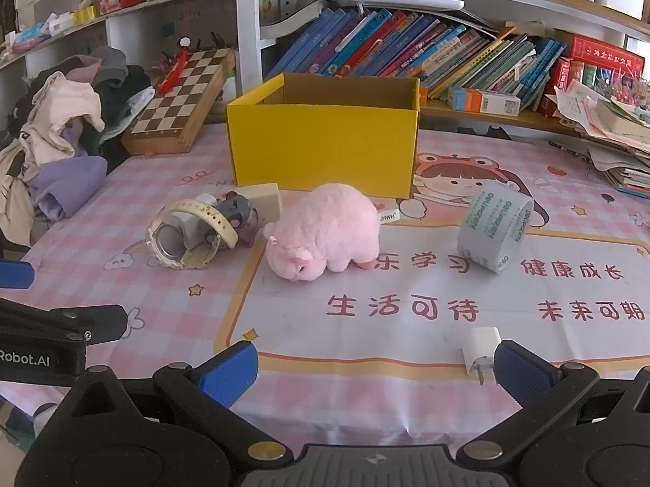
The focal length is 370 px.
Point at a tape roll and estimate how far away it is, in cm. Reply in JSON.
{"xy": [495, 227], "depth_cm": 31.6}
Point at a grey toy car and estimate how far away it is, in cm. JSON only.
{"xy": [235, 214], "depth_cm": 34.1}
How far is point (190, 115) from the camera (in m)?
0.561
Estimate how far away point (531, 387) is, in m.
0.100
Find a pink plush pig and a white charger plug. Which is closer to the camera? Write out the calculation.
Pink plush pig: at (322, 231), depth ≈ 30.5 cm
White charger plug: at (480, 344), depth ≈ 26.0 cm
Compare the depths: 26.0 < 30.5
Closer: white charger plug
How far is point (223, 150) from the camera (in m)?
0.582
